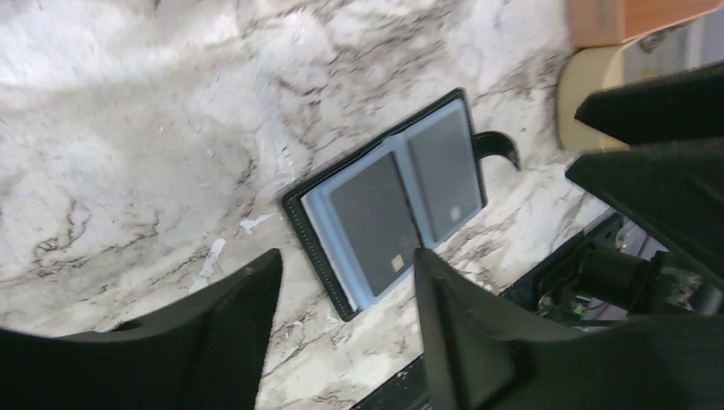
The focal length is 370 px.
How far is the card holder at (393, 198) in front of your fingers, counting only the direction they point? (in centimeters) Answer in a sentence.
Projected onto the approach axis, the distance from the fingertips to the card holder at (393, 198) comes to 7.9 centimeters.
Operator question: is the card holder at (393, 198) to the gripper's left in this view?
no
